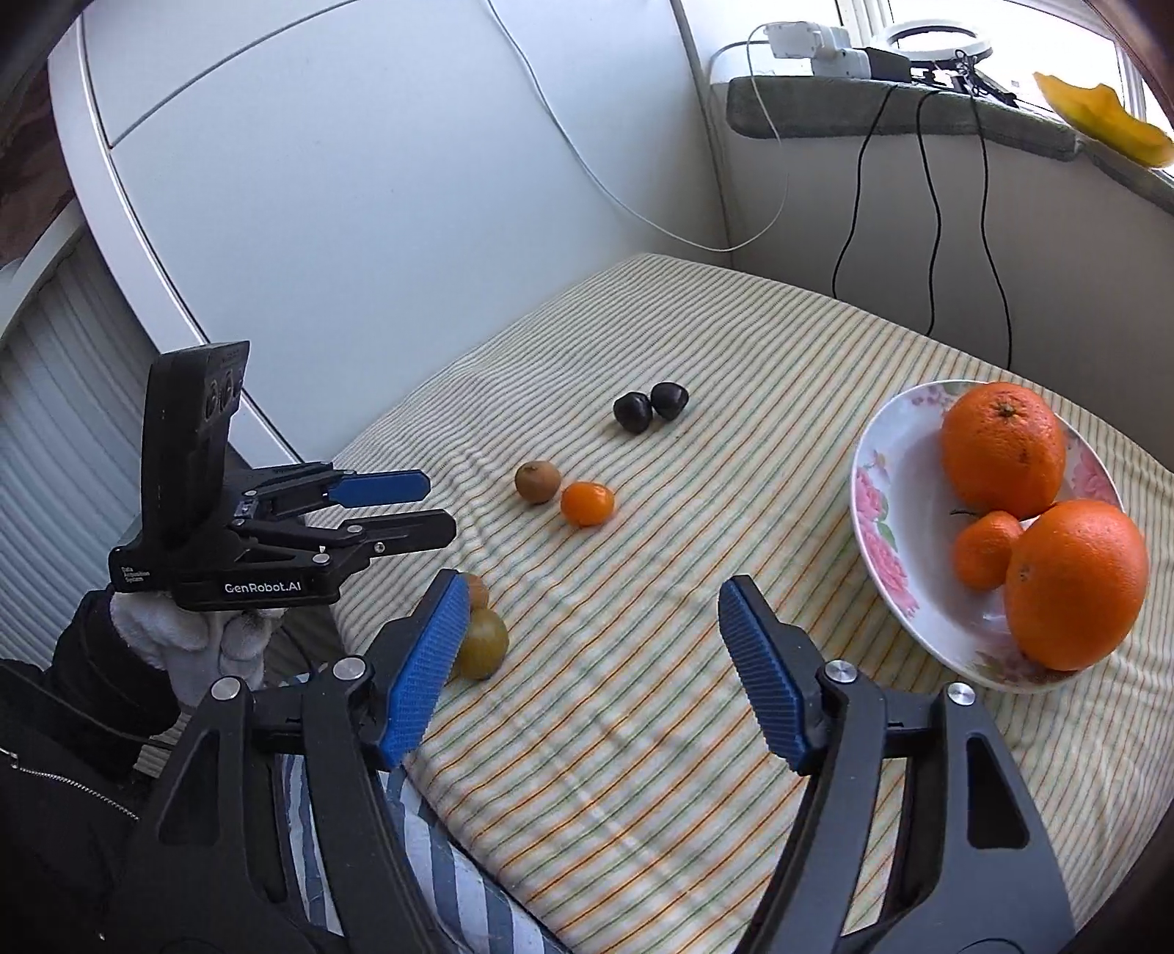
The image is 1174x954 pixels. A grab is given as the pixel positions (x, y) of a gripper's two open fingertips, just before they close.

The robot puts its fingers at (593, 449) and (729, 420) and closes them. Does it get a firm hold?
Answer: No

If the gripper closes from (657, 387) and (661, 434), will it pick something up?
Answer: Yes

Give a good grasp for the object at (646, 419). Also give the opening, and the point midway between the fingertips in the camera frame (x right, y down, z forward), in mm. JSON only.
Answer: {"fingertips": [[589, 427], [715, 393]], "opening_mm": 87, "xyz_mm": [42, -36, 294]}

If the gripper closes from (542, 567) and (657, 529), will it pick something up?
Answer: No

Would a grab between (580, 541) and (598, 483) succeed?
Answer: Yes

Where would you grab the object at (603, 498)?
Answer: [[537, 524], [642, 489]]

